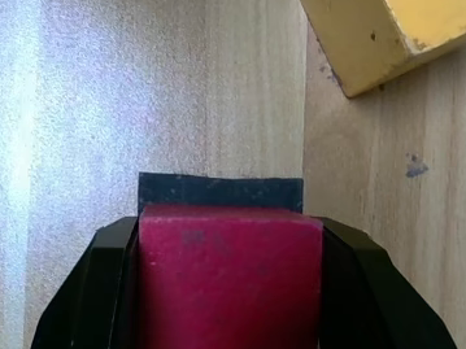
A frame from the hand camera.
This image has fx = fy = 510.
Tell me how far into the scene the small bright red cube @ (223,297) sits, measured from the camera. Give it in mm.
Estimated at 113 millimeters.
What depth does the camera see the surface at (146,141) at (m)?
The camera is 0.15 meters from the surface at (146,141).
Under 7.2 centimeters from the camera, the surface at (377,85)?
no
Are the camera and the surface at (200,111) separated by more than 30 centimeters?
no
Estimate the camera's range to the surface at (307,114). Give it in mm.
The camera is 164 millimeters from the surface at (307,114).
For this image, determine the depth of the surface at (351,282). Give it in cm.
The camera is 11 centimeters from the surface at (351,282).
